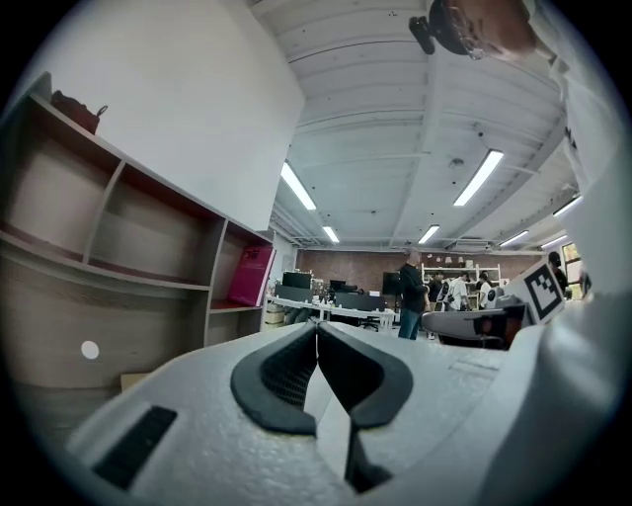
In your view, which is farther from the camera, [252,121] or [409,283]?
[409,283]

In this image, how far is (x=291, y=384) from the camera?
0.237 ft

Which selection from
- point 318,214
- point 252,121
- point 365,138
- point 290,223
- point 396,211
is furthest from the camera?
point 290,223

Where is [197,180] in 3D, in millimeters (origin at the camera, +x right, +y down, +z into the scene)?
(-415, -247, 410)

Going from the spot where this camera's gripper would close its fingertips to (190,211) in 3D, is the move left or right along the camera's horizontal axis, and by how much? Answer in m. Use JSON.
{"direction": "left", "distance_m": 0.393}

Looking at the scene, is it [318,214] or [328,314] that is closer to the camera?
[328,314]

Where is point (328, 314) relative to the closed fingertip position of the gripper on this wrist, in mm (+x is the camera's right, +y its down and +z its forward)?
(210, 1170, 2611)

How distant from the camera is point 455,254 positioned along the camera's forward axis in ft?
13.411

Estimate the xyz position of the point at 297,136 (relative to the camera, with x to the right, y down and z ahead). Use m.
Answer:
(-0.253, -1.506, 1.677)

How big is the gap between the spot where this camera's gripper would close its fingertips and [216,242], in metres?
0.425

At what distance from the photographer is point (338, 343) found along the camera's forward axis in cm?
8.2

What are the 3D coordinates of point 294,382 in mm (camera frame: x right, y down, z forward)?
(-14, 83, 75)

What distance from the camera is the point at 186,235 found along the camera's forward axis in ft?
1.286

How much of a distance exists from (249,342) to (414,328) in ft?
7.802

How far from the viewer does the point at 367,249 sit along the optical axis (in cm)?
479.3

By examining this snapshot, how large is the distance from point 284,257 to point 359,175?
3.609 metres

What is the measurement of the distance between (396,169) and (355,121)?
105.8cm

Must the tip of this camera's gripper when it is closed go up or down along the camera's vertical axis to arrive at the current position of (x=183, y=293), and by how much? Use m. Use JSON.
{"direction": "down", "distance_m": 0.081}

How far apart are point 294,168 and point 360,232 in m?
3.038

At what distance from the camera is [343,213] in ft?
11.931

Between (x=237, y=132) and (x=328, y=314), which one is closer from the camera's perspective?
(x=237, y=132)

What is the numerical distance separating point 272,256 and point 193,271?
0.960 feet

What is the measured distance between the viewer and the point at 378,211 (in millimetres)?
3340

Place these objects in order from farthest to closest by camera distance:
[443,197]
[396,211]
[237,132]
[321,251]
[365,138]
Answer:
[321,251] > [396,211] > [443,197] > [365,138] > [237,132]

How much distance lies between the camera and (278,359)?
0.067m

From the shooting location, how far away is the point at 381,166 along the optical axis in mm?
2028

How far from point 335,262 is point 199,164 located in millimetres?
4749
